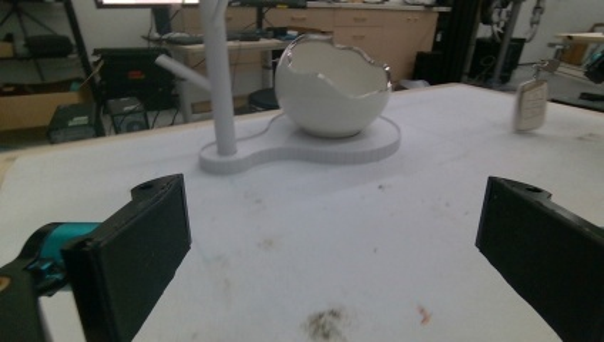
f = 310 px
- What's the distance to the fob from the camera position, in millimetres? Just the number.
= 420
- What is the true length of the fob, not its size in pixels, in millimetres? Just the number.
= 68
